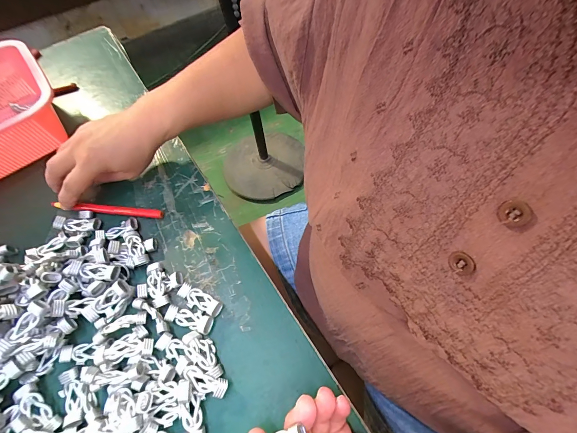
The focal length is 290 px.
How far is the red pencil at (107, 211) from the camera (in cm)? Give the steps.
Edge pixels: (52, 204), (163, 214)
Actual span across the view ≈ 13.0 cm
Apparent span = √((163 − 52)² + (214 − 204)²) = 111 px
Distance = focal length × actual span ÷ apparent span = 290 × 13.0 ÷ 111 = 34.0 cm
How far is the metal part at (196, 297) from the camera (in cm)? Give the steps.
Edge pixels: (178, 289), (219, 313)
Actual span across the view ≈ 4.5 cm
Apparent span = √((219 − 178)² + (313 − 289)²) = 48 px
Distance = focal length × actual span ÷ apparent span = 290 × 4.5 ÷ 48 = 27.2 cm
